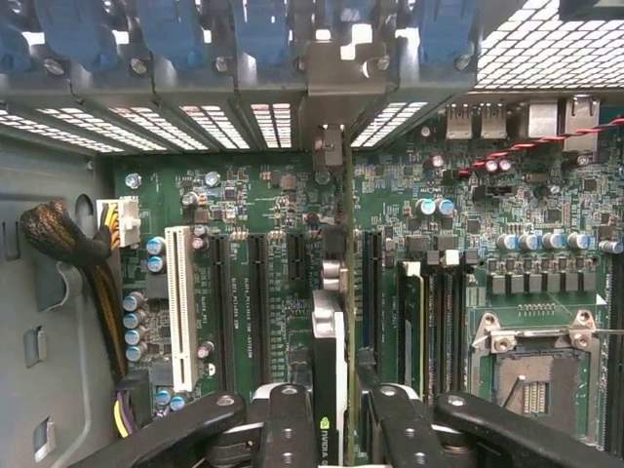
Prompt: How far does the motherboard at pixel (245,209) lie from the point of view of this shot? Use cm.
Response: Approximately 20.6 cm.

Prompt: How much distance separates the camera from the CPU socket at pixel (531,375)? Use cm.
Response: Approximately 21.8 cm.

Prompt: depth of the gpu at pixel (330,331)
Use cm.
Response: Approximately 13.4 cm.

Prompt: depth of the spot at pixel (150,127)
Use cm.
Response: Approximately 13.5 cm.

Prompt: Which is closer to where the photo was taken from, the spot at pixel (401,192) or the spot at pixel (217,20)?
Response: The spot at pixel (217,20).

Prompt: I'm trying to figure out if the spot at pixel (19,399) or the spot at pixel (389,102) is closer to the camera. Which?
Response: The spot at pixel (389,102).

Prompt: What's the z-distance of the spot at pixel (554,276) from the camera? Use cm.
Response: Approximately 20.9 cm.

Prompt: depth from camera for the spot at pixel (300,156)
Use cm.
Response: Approximately 20.5 cm.

